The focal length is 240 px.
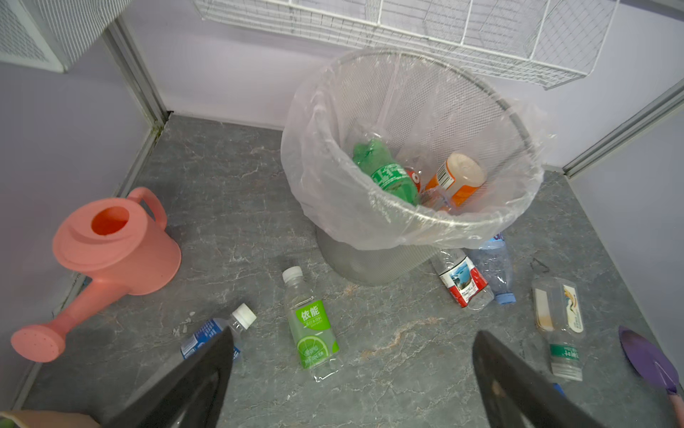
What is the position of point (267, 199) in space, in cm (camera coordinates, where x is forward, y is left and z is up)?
(50.1, 16.2, 2.2)

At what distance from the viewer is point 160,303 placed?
377 millimetres

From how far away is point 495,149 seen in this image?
316 millimetres

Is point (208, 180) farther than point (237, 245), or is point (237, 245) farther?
point (208, 180)

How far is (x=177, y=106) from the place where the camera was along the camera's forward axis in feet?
1.877

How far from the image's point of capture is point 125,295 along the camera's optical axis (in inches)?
14.69

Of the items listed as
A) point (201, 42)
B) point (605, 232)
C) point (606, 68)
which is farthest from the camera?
point (605, 232)

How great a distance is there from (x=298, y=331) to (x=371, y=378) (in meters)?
0.144

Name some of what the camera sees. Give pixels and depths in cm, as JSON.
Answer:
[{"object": "lime-label bottle", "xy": [312, 325], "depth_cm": 35.0}, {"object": "bin", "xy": [426, 218], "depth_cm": 20.6}]

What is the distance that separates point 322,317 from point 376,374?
130 millimetres

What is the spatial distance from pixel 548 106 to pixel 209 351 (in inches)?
31.62

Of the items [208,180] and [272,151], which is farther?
[272,151]

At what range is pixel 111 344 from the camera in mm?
342

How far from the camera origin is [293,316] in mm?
354

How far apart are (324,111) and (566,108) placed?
685mm

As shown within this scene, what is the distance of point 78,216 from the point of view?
30.4 centimetres

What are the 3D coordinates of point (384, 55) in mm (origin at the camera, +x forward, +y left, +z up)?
(322, -53, 194)

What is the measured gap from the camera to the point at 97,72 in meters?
0.421
